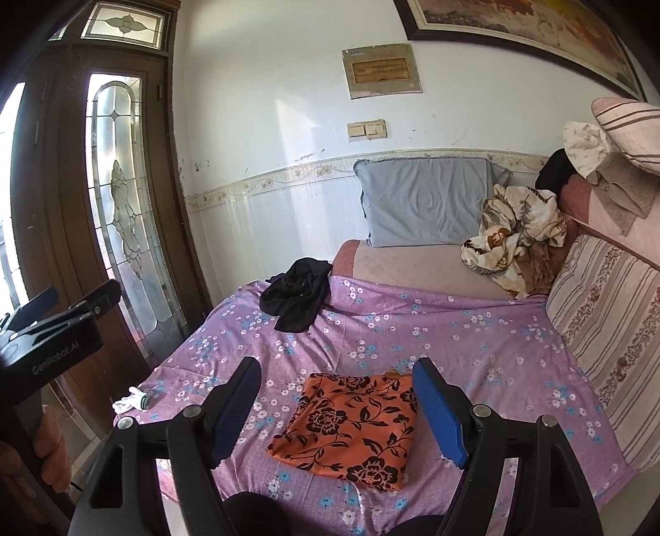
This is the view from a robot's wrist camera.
What depth does the camera see pixel column 463, row 193 at? [millimeters] Digits only.
863
What depth does the camera see pixel column 359, row 243 at? [millimeters] Digits only.
1077
What depth does the camera see pixel column 288, row 375 at? [millimeters] Digits only.
654
What depth does the camera see pixel column 136, row 253 at? [millimeters] Digits only.
929
